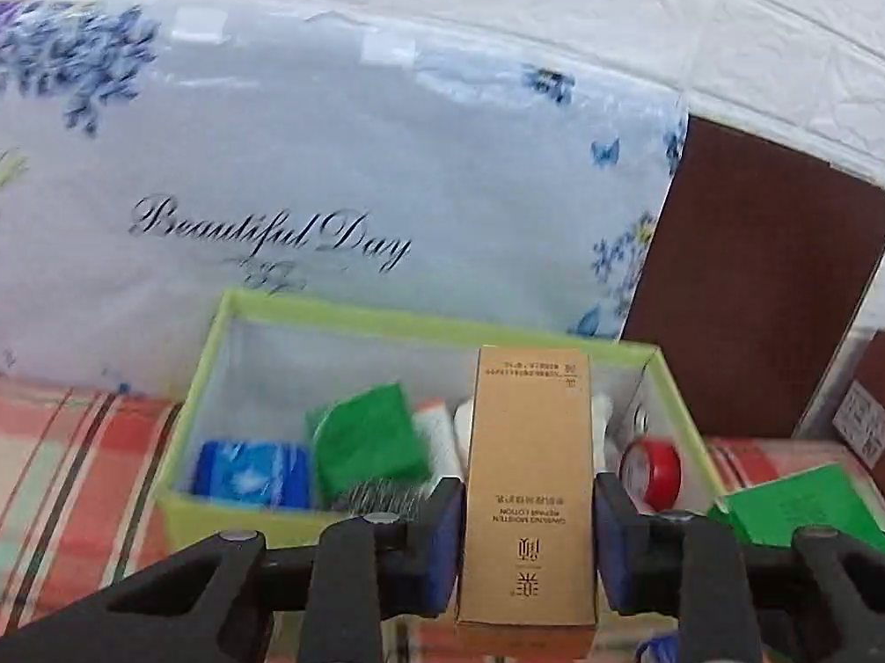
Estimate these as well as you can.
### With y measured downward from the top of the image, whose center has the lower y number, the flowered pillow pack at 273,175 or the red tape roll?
The flowered pillow pack

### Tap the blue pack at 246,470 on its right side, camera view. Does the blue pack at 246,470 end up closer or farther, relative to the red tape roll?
Farther

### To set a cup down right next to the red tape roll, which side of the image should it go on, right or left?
Right

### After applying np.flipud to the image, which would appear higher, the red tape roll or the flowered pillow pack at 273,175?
The red tape roll

